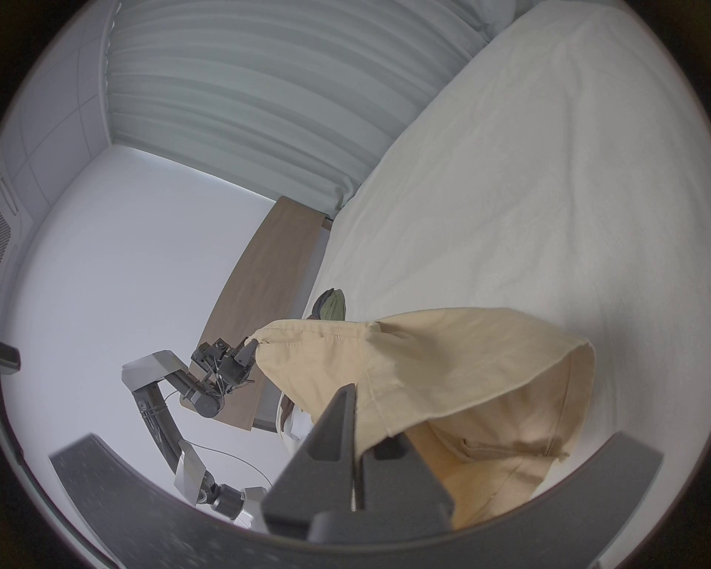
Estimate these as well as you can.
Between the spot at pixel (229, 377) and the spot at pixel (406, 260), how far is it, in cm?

42.0

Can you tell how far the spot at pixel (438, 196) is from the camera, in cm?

35.3

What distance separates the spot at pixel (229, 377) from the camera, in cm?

30.8

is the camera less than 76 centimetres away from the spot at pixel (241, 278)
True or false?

False.

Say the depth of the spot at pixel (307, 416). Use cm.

43.8

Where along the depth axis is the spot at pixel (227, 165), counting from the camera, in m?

1.093

